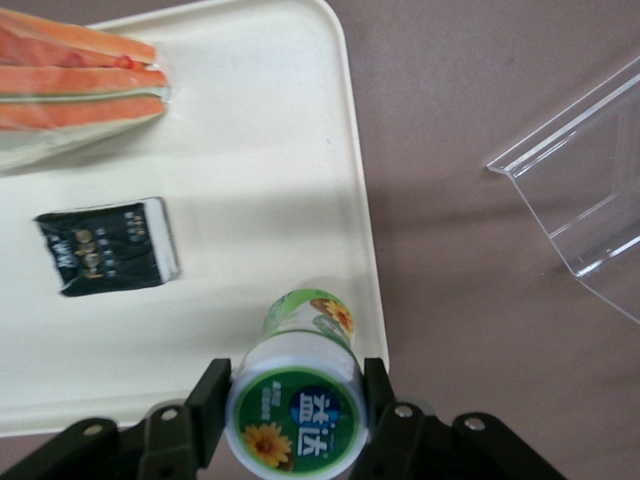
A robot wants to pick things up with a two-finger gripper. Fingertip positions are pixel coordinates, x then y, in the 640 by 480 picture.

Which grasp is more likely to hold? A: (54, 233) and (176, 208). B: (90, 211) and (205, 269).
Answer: A

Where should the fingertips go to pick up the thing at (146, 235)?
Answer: [[104, 187], [134, 295]]

